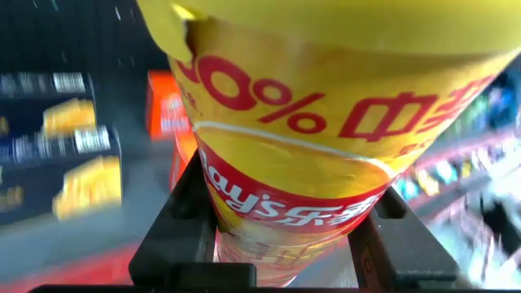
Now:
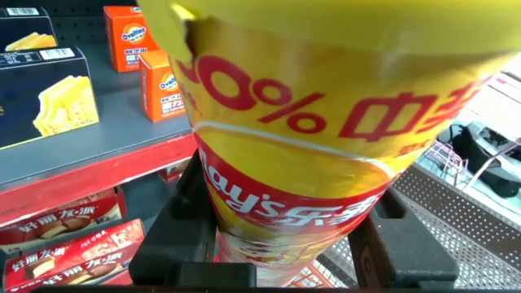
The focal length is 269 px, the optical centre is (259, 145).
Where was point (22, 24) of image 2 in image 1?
[67, 92]
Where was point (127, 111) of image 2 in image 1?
[152, 187]
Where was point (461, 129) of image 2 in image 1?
[497, 208]
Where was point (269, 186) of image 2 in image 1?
on the gripper
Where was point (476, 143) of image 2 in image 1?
[515, 229]
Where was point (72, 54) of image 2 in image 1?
[107, 136]
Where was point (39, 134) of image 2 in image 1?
[55, 211]
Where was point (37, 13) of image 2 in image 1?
[84, 82]
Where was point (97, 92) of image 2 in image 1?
[125, 160]
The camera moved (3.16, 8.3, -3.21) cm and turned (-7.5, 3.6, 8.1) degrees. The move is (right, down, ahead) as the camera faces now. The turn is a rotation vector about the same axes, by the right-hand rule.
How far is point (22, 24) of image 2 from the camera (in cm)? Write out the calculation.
In image 1: (67, 92)
Lens distortion: small
Without the rotation = (67, 92) rotated by (7.5, -3.6, -8.1) degrees = (25, 82)
Disparity in y = 82 - 24 = 58 px
Pixels from centre = 82 - 145 = -63 px
Depth = (focal length × move down - pixels from centre × move ahead) / disparity = (269 × 8.3 - (-63) × (-3.21)) / 58 = (2232.7 - 202.23) / 58 = 2030.47 / 58 = 35.0 cm
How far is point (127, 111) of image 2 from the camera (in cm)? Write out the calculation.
In image 1: (152, 187)
Lens distortion: small
Without the rotation = (152, 187) rotated by (7.5, -3.6, -8.1) degrees = (138, 168)
Disparity in y = 168 - 111 = 57 px
Pixels from centre = 168 - 145 = 23 px
Depth = (focal length × move down - pixels from centre × move ahead) / disparity = (269 × 8.3 - 23 × (-3.21)) / 57 = (2232.7 - (-73.83)) / 57 = 2306.53 / 57 = 40.5 cm
